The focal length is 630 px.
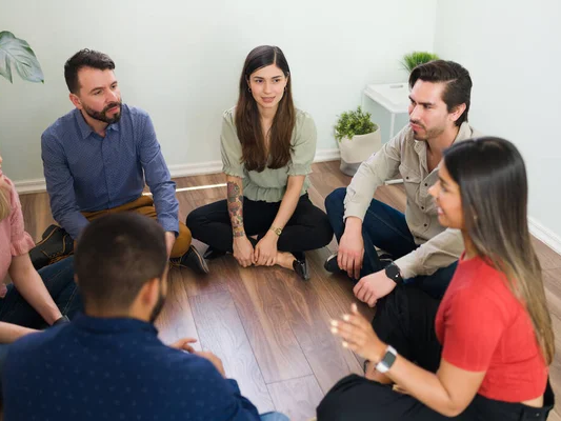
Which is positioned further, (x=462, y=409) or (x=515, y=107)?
(x=515, y=107)

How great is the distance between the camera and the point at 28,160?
3.44 metres

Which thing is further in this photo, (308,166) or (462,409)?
(308,166)

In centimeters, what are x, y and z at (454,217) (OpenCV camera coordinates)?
(40, 2, 144)

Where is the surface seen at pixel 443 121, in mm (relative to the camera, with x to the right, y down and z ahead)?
(596, -325, 2288)

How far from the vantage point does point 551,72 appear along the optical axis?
2784mm

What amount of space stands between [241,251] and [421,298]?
0.89 m

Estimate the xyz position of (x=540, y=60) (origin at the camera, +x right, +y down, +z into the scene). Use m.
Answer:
(1.18, -0.68, 2.84)

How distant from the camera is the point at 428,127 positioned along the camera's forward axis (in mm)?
2298

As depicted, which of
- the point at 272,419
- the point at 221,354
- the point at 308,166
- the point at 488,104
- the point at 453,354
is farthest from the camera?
the point at 488,104

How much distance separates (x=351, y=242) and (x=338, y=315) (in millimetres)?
291

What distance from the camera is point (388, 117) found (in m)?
3.85

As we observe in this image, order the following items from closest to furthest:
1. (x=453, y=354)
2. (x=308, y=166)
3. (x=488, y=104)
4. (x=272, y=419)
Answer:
(x=453, y=354), (x=272, y=419), (x=308, y=166), (x=488, y=104)

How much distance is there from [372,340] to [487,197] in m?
0.43

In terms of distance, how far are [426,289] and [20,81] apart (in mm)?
2309

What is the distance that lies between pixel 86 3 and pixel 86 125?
3.13 feet

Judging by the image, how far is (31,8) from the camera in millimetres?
3113

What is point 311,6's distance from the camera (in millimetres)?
3444

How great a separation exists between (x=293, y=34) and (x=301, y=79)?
0.26m

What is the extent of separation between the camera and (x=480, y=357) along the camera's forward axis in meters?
1.37

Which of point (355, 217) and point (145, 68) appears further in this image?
point (145, 68)

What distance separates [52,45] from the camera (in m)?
3.20

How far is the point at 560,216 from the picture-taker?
2.84 m
